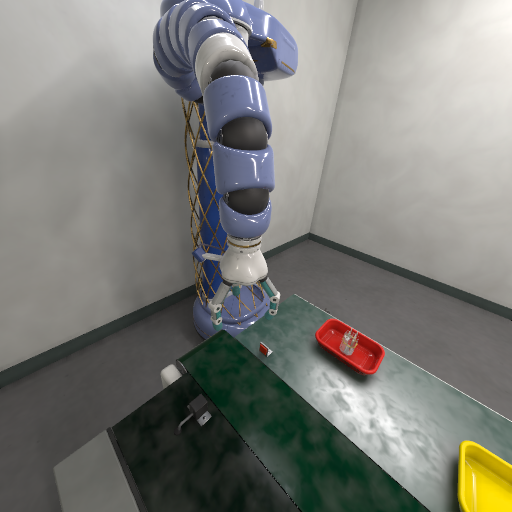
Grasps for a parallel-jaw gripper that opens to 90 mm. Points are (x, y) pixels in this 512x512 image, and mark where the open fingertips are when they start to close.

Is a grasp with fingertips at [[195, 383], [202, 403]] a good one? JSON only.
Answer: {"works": false, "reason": "finger_hits_object"}

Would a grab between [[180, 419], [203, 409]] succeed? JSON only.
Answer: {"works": false, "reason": "finger_hits_object"}

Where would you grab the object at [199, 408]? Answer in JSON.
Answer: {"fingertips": [[181, 412], [216, 411]]}

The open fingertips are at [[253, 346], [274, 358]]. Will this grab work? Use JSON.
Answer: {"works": true}

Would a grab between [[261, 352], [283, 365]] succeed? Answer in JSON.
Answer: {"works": false, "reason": "finger_hits_object"}

